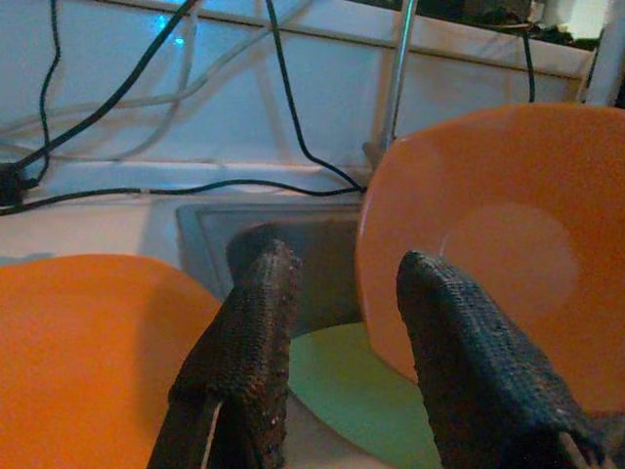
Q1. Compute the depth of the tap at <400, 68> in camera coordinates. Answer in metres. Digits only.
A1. 0.48

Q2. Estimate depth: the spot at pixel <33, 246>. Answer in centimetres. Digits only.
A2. 31

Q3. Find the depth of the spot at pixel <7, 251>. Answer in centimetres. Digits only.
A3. 30

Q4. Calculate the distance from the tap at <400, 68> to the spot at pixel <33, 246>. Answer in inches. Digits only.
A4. 17

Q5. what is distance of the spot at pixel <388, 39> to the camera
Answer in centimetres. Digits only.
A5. 49

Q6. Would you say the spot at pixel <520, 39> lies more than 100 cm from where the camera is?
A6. No.

